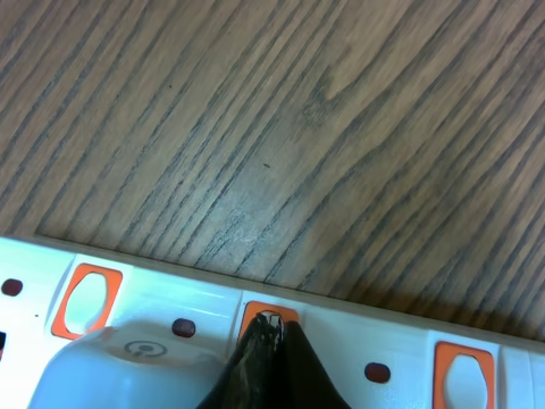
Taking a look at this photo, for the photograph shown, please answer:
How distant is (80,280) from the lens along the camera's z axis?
0.112 metres

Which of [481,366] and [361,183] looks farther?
[361,183]

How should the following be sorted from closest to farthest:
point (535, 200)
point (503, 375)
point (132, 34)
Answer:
point (503, 375) → point (535, 200) → point (132, 34)

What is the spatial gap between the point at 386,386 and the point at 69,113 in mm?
144

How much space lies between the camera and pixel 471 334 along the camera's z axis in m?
0.104

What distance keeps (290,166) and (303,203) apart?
14 mm

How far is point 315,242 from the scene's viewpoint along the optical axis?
0.127 m

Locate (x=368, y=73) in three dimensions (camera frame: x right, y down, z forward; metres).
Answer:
(0.034, -0.046, 0.129)

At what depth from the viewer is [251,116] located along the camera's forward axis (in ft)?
0.438

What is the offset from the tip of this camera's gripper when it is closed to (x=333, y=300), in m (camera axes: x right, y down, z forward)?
(0.017, -0.004, 0.020)

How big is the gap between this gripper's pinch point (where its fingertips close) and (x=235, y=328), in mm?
15

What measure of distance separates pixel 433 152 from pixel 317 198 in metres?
0.043

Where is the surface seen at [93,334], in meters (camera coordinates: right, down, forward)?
(-0.044, 0.032, 0.091)

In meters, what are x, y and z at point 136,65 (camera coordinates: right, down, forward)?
(-0.051, -0.053, 0.140)

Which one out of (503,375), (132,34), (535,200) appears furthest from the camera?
(132,34)

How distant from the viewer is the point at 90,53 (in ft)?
0.470

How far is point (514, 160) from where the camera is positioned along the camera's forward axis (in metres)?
0.121

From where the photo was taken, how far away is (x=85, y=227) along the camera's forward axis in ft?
0.453

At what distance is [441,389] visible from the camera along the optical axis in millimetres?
96

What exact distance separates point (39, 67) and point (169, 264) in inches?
3.74

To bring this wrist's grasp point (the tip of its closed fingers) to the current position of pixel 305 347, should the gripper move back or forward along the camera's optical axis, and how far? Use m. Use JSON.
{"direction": "back", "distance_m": 0.019}

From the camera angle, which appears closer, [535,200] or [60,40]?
[535,200]

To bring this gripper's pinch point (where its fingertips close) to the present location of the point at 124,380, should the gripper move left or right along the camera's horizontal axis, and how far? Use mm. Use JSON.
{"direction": "left", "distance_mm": 32}

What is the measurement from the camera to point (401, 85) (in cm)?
12.8

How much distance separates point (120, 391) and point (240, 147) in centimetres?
8.5
